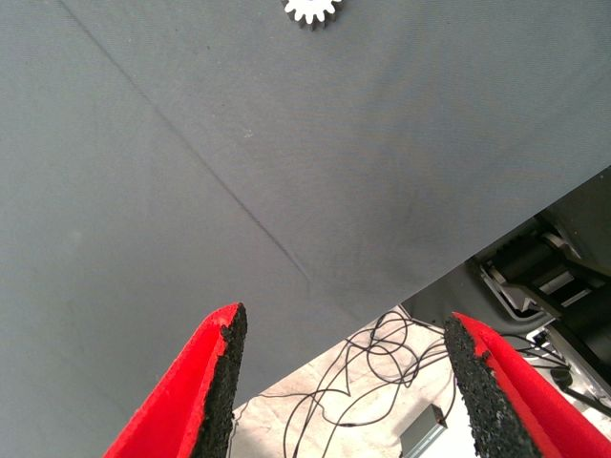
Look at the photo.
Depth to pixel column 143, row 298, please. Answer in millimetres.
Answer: About 339 mm
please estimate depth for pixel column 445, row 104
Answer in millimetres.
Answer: About 271 mm
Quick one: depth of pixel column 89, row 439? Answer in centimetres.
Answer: About 40.4 cm
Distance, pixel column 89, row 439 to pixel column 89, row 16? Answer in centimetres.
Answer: About 41.7 cm
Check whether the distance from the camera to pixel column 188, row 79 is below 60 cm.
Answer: Yes
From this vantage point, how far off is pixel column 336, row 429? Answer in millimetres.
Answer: About 1466 mm
